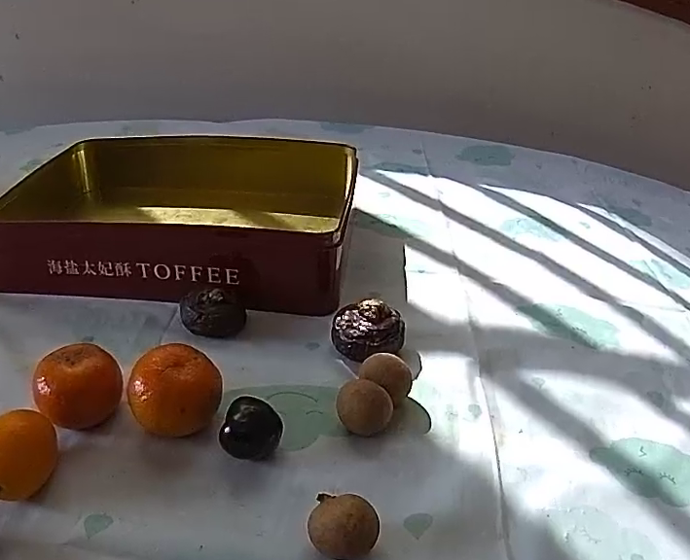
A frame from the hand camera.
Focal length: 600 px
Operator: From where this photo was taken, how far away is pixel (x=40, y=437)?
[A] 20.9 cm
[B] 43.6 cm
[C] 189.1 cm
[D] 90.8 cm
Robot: [A]
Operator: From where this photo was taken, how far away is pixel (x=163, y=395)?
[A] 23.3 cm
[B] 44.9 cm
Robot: [A]
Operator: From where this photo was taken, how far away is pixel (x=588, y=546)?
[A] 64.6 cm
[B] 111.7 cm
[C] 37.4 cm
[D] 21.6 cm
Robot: [D]
